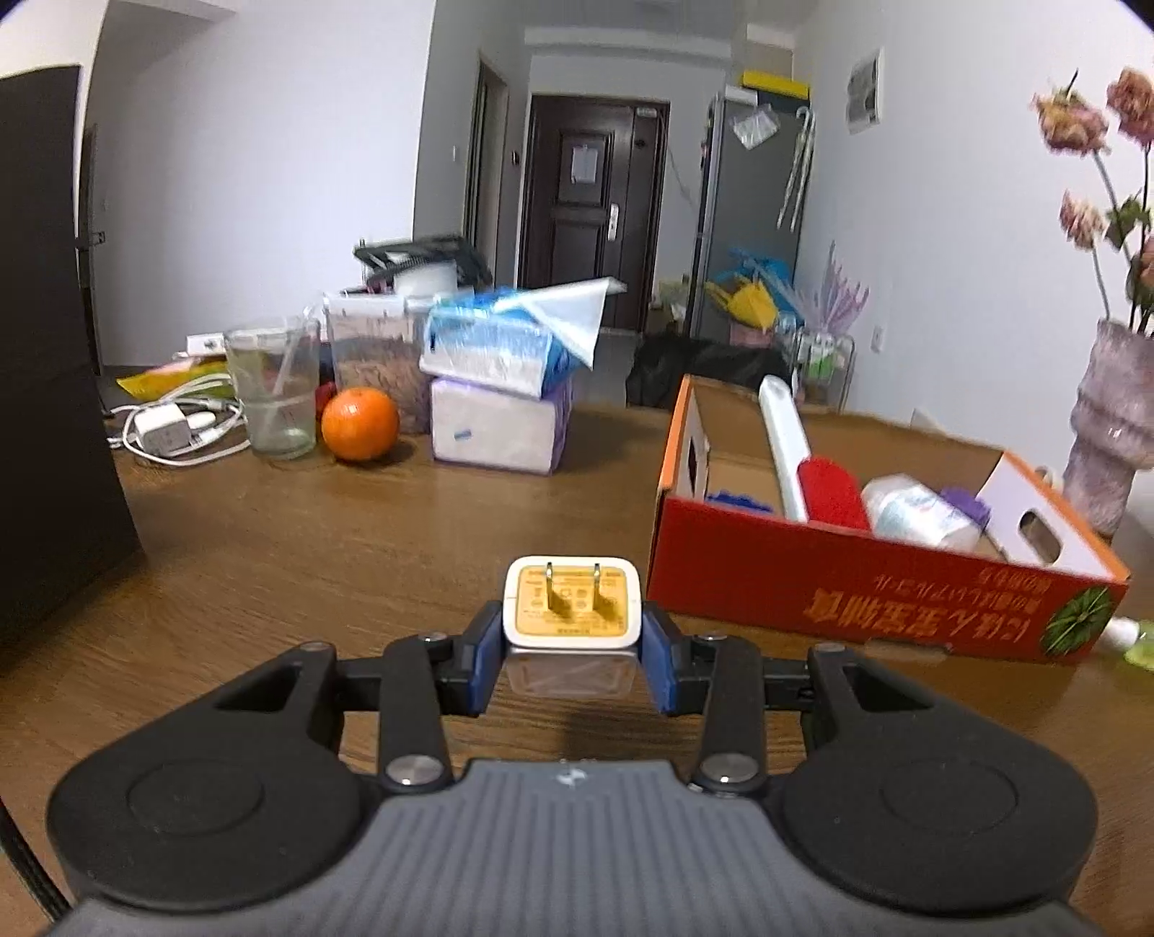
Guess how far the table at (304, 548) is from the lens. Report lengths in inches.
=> I'd estimate 12.1 in.
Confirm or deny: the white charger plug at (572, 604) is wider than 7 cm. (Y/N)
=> N
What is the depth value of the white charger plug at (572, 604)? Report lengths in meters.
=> Estimated at 0.127 m.
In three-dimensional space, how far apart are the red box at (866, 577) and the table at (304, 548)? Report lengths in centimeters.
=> About 32.5 cm.
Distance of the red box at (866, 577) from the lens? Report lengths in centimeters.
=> The red box at (866, 577) sits about 24.4 cm away.
